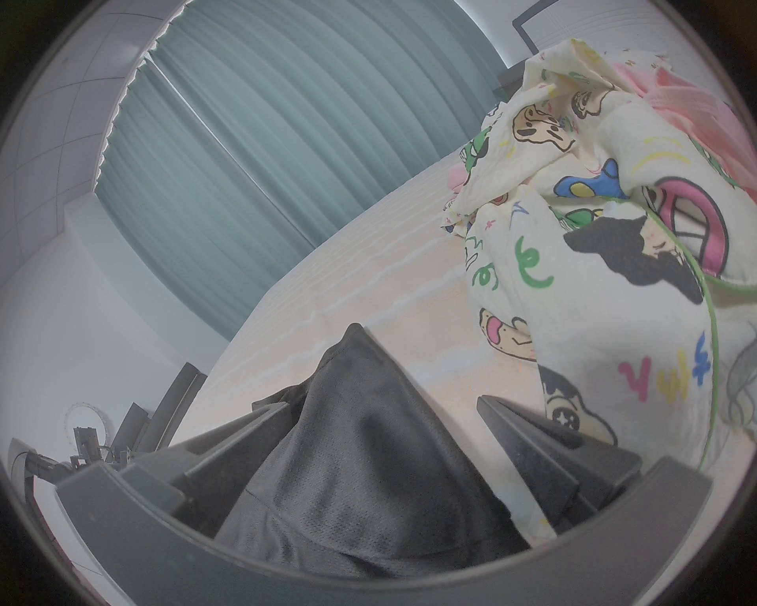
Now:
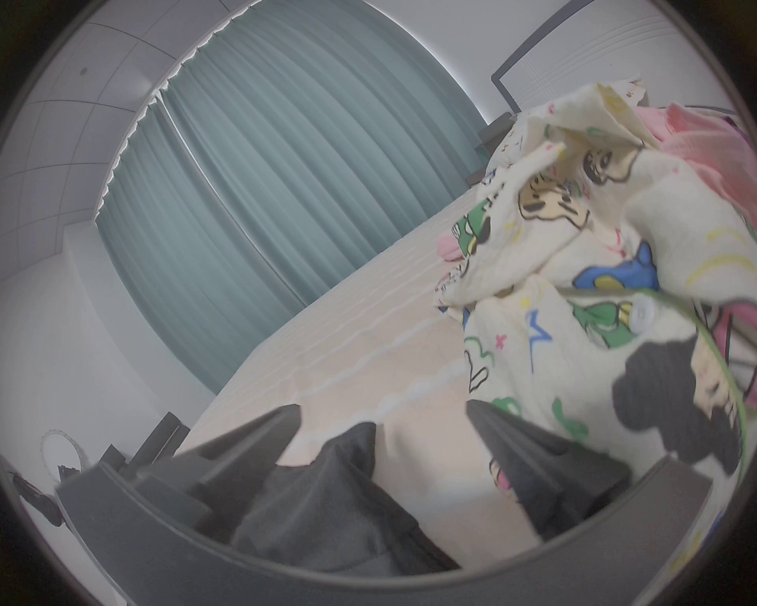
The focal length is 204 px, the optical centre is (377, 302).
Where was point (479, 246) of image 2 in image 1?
[479, 160]
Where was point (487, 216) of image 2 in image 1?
[487, 137]
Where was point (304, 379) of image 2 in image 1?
[321, 301]
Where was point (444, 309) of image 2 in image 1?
[450, 228]
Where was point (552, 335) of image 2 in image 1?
[528, 211]
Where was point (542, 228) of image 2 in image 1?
[531, 148]
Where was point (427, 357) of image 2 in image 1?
[435, 266]
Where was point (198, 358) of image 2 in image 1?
[213, 308]
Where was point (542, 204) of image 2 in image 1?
[533, 130]
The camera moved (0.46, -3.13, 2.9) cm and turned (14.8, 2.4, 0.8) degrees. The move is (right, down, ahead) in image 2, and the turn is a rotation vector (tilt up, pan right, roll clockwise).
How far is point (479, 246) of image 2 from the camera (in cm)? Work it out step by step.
In image 1: (479, 160)
Lens distortion: too large to triangulate
Depth by eye ≈ 10.0 cm
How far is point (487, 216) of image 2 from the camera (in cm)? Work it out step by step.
In image 1: (487, 137)
Lens distortion: too large to triangulate
Depth by eye ≈ 10.1 cm
